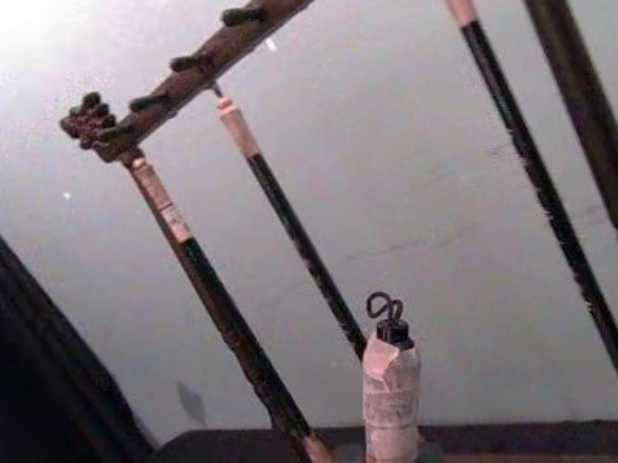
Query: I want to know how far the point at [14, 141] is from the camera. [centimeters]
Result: 80.2 cm.
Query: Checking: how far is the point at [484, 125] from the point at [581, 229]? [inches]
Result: 3.6 in.
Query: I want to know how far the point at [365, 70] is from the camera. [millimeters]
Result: 429 mm.
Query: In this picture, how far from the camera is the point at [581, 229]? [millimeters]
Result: 380 mm.
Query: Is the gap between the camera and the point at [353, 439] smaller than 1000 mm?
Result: Yes.
